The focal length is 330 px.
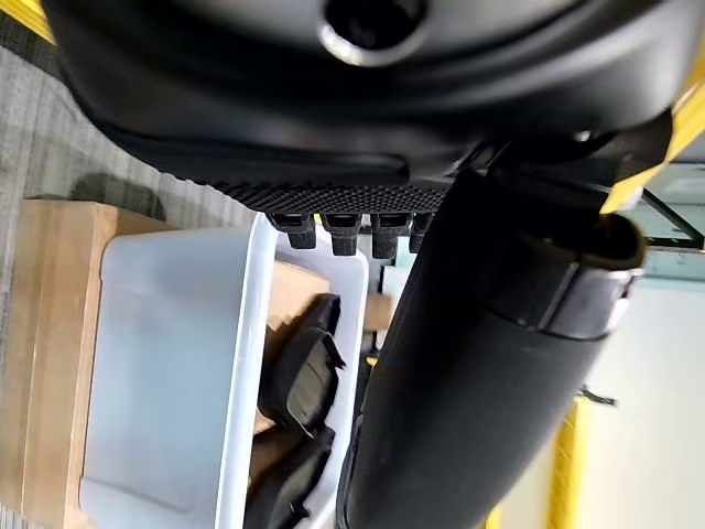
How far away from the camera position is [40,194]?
1.816 feet

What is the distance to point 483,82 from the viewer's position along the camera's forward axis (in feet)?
0.152

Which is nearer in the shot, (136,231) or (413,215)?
(413,215)

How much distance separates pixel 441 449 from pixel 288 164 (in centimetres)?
6.1

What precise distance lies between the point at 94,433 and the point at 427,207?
24.89 inches

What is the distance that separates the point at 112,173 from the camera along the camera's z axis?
66.3 centimetres

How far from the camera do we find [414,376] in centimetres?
6.3

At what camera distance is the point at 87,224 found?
1.652ft

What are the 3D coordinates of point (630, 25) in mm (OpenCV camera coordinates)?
(33, -32, 42)

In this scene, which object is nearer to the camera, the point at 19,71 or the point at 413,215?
the point at 413,215

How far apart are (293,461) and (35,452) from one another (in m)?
0.401

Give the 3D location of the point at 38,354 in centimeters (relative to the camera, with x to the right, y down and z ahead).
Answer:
(-51.9, 11.6, 51.4)

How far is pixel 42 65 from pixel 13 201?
0.228m

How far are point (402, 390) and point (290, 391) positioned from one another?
1.414 feet

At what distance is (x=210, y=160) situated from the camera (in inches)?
2.49

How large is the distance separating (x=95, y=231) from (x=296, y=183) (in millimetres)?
588

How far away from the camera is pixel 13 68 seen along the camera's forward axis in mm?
496

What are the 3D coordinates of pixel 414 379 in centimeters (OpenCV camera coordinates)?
(0.8, 1.9, 6.3)

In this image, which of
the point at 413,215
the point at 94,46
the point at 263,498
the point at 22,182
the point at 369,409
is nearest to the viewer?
the point at 94,46

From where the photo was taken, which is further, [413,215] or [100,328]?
[100,328]

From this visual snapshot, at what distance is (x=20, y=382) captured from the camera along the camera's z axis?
521 millimetres

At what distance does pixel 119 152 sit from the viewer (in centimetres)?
67.2

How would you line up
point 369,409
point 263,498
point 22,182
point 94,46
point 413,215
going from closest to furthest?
point 94,46 → point 369,409 → point 413,215 → point 263,498 → point 22,182
